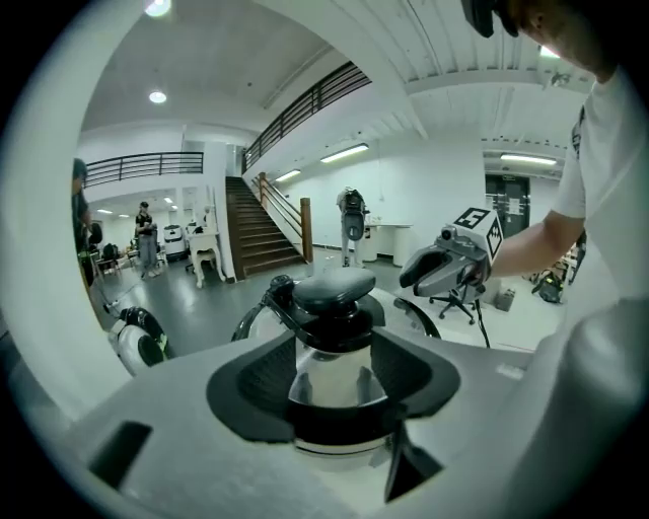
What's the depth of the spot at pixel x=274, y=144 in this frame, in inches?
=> About 125.5 in.
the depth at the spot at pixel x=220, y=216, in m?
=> Roughly 1.897 m.
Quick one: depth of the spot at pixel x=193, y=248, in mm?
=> 1752 mm from the camera.
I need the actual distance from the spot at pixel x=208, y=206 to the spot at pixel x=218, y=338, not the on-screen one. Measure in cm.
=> Close to 196.9 cm.
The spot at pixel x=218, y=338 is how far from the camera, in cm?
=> The camera is 102.4 cm from the spot at pixel x=218, y=338.
